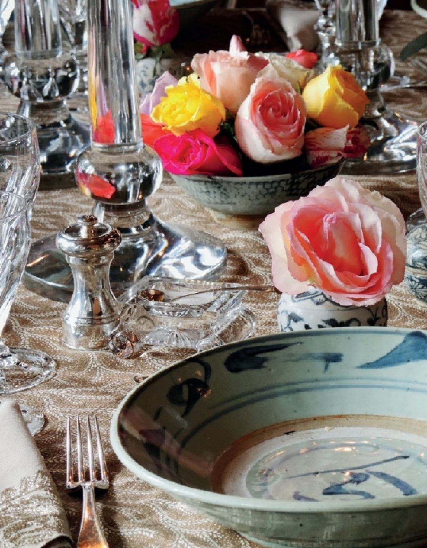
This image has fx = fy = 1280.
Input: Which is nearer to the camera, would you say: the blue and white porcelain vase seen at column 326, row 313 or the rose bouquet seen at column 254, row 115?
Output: the blue and white porcelain vase
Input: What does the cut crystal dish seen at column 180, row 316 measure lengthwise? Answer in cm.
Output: roughly 9.2 centimeters
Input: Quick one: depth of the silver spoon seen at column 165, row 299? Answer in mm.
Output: roughly 934 millimeters
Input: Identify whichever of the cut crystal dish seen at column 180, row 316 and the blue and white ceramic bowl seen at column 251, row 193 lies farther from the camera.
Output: the blue and white ceramic bowl
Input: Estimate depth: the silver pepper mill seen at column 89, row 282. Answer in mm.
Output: roughly 923 millimeters
